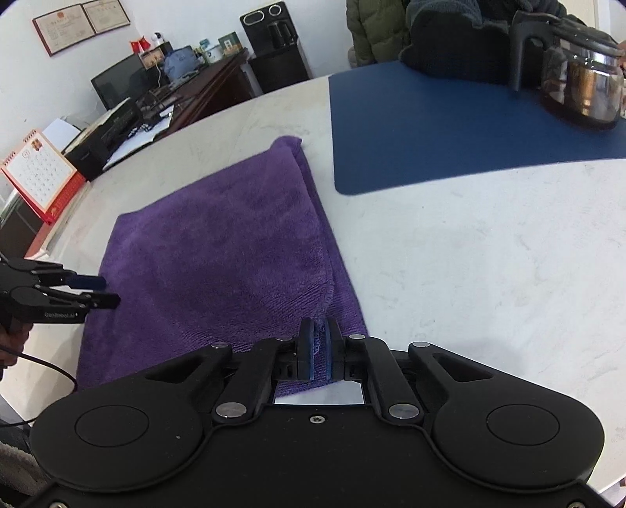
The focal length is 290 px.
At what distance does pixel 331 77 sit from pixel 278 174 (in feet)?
1.068

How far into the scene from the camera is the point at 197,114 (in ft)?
3.014

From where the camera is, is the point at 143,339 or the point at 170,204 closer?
the point at 143,339

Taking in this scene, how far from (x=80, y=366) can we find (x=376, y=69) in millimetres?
678

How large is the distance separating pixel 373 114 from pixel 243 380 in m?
0.382

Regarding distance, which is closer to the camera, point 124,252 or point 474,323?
point 474,323

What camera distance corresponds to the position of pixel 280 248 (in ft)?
0.850

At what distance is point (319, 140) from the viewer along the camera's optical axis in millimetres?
359

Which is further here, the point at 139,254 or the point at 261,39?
the point at 261,39

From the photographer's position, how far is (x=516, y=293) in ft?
0.557

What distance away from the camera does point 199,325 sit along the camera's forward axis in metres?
0.238

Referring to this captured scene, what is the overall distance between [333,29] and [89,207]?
1716 mm

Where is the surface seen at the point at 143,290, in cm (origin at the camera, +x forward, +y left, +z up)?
(28.8, 19.4, -3.9)

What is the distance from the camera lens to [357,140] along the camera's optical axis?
332 millimetres

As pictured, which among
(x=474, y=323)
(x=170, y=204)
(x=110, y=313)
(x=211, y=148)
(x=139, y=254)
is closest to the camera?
(x=474, y=323)

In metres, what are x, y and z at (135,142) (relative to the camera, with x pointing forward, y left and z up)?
(0.804, 0.615, 0.387)

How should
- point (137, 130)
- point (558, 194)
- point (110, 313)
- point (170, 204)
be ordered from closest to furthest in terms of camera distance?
point (558, 194), point (110, 313), point (170, 204), point (137, 130)

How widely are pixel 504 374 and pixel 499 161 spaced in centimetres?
26.1

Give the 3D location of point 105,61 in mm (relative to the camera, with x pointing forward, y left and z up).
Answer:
(1104, 1253, 1158)

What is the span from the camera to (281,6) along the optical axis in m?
1.292

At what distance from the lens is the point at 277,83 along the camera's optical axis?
155.6 centimetres

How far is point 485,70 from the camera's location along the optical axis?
334 millimetres

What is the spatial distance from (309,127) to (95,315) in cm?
38.9
